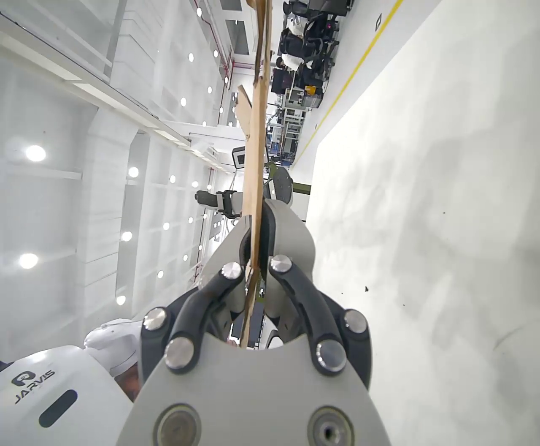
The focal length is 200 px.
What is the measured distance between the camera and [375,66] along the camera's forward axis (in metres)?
1.42

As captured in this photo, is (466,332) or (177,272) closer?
(466,332)

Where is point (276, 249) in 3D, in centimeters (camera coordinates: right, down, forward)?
(0.5, 1.8, 9.9)

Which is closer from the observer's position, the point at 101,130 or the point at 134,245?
the point at 101,130

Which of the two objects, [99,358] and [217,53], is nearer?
[99,358]

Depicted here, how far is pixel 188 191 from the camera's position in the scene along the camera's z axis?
6.44 m

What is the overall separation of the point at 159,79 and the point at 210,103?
1973 mm

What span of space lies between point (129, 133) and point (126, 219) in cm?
196.0

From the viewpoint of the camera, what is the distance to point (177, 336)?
6.2 cm

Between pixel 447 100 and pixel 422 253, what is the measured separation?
0.462 ft

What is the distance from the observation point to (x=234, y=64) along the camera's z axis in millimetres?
6026

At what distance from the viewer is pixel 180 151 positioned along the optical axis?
19.405 feet

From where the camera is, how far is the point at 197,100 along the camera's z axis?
18.874 ft

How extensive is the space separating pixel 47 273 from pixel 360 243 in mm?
5201

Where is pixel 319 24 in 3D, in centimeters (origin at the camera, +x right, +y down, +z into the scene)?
(68.5, -236.9, 239.0)

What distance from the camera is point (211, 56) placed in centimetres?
580.6

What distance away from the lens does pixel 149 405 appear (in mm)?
46

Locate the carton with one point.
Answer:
(255, 169)
